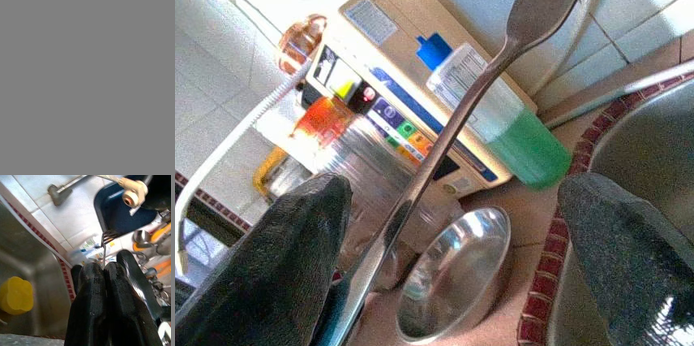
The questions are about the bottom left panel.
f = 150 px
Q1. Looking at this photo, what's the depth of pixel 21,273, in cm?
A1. Maybe 50.8 centimetres.

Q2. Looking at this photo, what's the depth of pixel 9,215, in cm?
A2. Maybe 38.5 centimetres.

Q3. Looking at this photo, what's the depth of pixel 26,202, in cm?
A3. Maybe 46.1 centimetres.

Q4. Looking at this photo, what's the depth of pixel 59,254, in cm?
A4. Maybe 55.0 centimetres.

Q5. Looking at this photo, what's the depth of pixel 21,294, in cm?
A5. Maybe 41.1 centimetres.

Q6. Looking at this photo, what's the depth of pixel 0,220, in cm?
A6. Maybe 38.7 centimetres.

